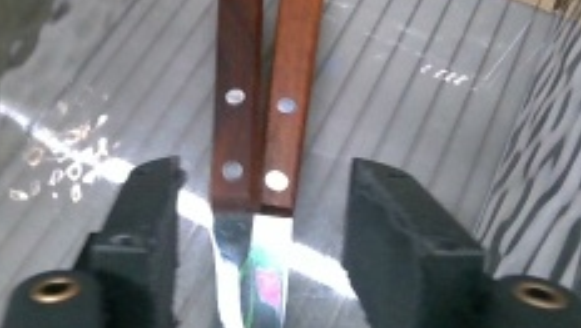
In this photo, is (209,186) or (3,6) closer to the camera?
(3,6)

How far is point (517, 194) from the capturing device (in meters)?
0.167

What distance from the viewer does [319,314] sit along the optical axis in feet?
0.550

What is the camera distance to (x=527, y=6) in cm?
22.9

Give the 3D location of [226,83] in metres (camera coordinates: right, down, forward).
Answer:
(-0.023, -0.028, 0.188)

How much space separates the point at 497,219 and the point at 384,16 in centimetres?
9.0

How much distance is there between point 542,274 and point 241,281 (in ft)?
0.266

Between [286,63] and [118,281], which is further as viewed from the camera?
[286,63]

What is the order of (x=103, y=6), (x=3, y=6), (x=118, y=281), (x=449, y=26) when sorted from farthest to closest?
(x=449, y=26), (x=103, y=6), (x=3, y=6), (x=118, y=281)

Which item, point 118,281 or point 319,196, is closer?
point 118,281

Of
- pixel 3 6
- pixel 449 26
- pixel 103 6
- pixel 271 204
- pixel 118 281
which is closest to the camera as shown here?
pixel 118 281

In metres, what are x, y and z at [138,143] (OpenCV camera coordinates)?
(-0.053, -0.007, 0.185)

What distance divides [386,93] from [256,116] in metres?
0.050

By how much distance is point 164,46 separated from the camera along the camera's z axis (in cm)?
20.2

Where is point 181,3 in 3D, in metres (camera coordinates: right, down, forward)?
(-0.044, -0.064, 0.212)

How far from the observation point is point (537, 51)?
22.0cm

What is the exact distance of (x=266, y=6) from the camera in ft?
0.708

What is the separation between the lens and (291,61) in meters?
0.194

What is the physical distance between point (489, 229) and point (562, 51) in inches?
2.63

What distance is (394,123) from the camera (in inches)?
7.82

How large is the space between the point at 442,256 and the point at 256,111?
122 millimetres

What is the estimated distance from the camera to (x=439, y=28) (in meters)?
0.219

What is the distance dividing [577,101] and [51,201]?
15.8cm
